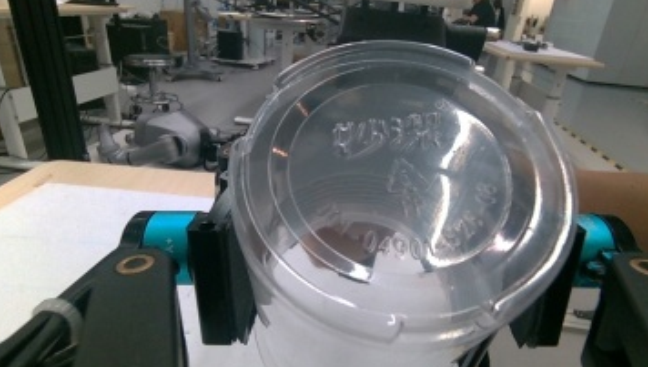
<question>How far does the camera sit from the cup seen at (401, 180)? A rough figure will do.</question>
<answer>9cm.</answer>
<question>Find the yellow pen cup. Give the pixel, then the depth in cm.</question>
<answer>Not visible.</answer>
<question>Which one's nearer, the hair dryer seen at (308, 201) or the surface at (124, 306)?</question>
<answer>Hair dryer not visible.</answer>
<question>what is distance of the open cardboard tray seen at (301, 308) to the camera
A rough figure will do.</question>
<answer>No open cardboard tray in view.</answer>
